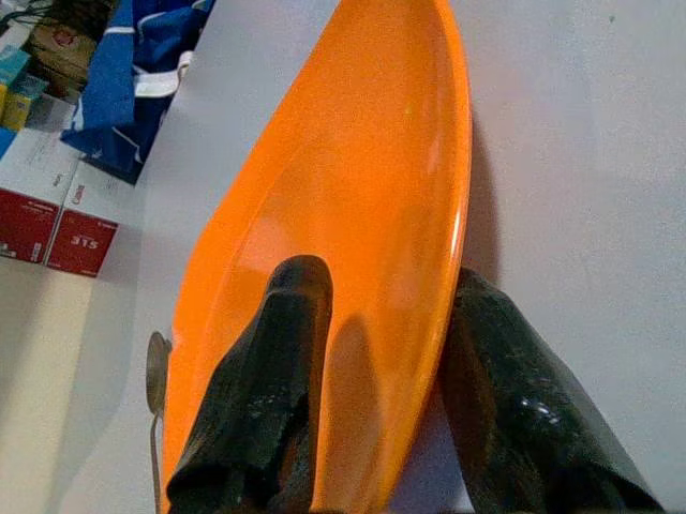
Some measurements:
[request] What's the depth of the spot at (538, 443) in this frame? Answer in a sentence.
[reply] The camera is 58 mm from the spot at (538, 443).
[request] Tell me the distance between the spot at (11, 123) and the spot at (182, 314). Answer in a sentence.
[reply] I'd say 762 mm.
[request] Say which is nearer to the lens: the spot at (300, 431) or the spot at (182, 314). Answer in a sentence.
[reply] The spot at (300, 431) sits closer.
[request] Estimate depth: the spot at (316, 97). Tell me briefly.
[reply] Close to 206 mm.
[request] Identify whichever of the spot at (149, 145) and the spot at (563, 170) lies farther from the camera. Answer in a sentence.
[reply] The spot at (149, 145) sits farther back.
